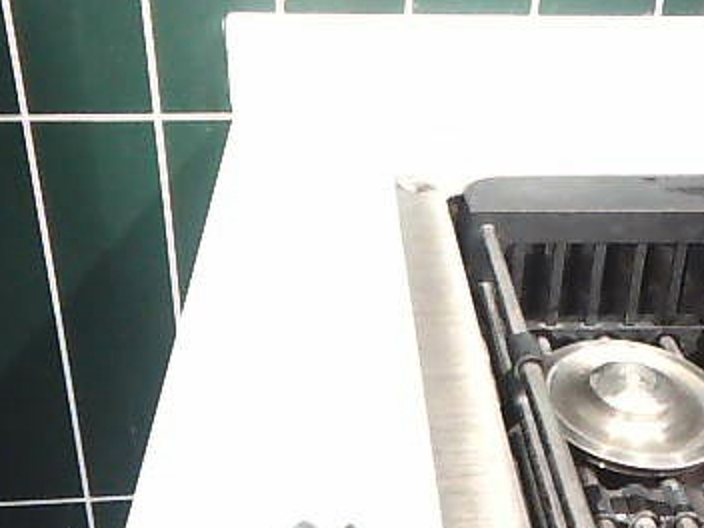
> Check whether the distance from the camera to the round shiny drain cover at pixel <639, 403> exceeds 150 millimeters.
Yes
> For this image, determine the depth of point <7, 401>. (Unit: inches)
26.3 inches
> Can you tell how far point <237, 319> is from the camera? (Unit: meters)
0.348 meters
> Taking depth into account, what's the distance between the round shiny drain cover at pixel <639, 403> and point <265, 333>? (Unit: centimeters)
16.3 centimeters
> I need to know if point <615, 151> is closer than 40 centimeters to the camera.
No
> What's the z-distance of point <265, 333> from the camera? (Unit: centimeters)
33.9 centimeters
